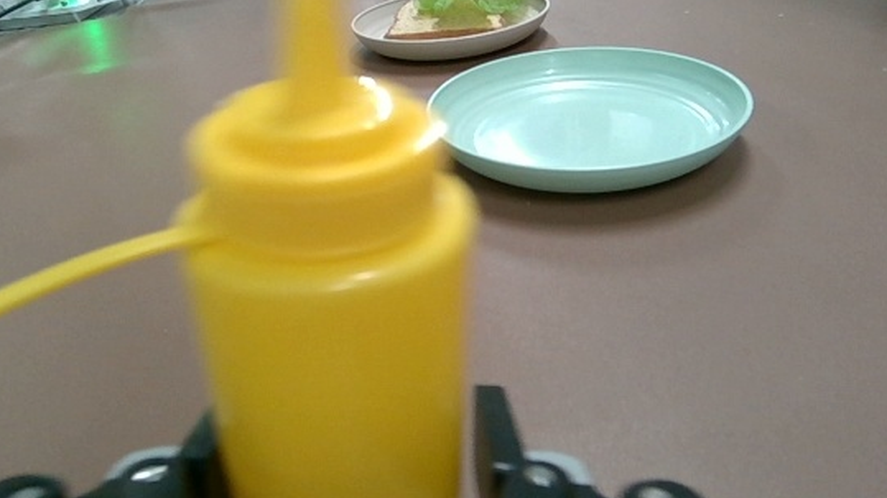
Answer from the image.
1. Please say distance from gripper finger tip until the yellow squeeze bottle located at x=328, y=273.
4 in.
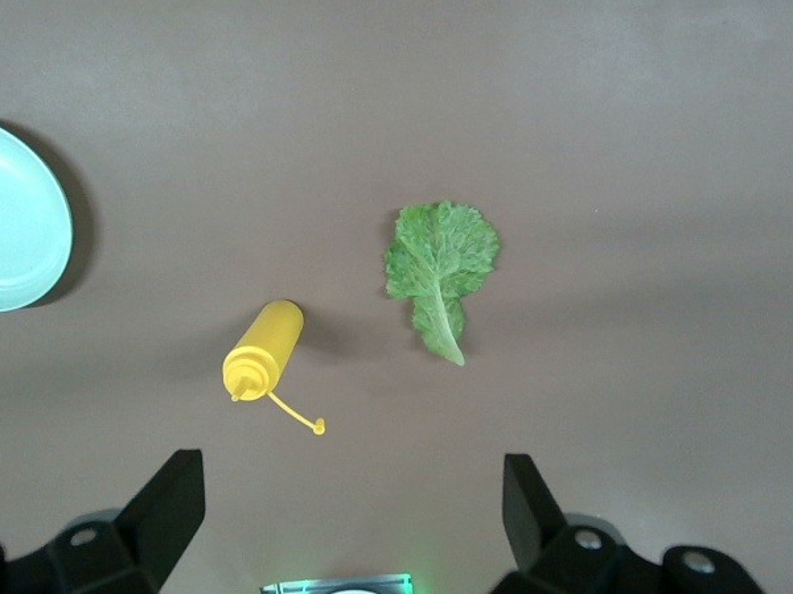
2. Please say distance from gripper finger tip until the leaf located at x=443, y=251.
15 in.
